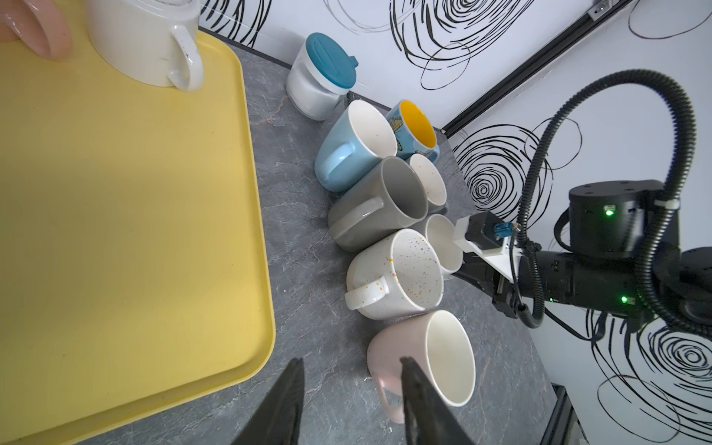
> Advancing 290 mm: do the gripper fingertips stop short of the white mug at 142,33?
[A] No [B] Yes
A
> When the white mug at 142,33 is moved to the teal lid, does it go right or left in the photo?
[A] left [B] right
B
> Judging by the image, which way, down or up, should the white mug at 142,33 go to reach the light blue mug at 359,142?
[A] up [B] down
B
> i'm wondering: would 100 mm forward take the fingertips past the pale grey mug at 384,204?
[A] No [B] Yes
A
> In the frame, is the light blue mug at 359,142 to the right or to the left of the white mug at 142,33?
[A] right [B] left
A
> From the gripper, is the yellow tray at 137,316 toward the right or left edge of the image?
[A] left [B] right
A
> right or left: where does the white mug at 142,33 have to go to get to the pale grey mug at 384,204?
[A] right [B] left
A
